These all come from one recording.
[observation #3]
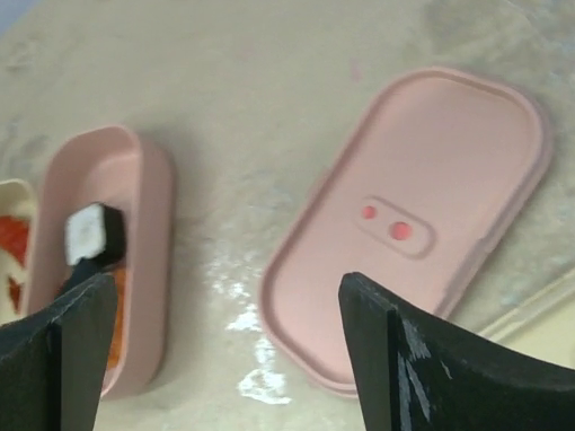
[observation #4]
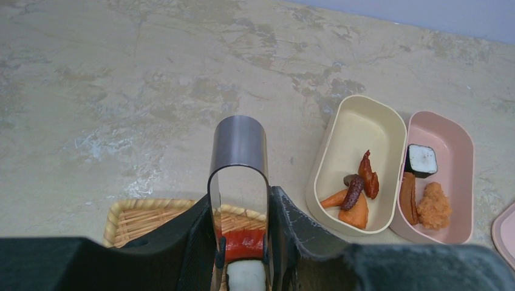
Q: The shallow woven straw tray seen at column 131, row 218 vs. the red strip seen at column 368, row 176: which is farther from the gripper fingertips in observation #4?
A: The red strip.
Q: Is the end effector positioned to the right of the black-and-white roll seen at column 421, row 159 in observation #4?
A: No.
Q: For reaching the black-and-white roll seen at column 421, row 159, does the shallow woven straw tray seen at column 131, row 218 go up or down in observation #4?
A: Up.
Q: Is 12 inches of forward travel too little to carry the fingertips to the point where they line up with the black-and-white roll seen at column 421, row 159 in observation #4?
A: No.
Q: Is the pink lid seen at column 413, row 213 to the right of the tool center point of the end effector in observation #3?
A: Yes.
